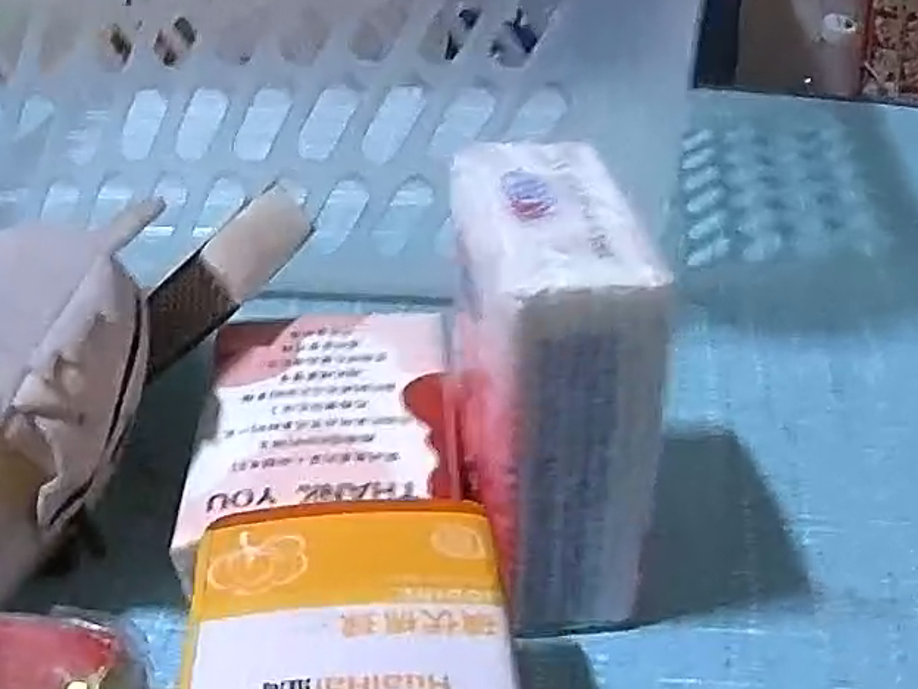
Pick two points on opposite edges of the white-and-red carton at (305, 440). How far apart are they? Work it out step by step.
Physical size: about 4.4 cm
Edges: (199, 440), (434, 440)
Size in pixels = 434 - 199 = 235 px
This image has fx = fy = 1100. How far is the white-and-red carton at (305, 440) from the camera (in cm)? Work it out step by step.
Depth = focal length * physical size / size in pixels = 1100 * 4.4 / 235 = 20.6 cm
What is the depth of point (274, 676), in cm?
13.6
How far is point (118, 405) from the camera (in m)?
0.20
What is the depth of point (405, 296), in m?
0.29
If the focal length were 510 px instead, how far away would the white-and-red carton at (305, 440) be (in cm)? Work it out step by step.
Depth = focal length * physical size / size in pixels = 510 * 4.4 / 235 = 9.5 cm
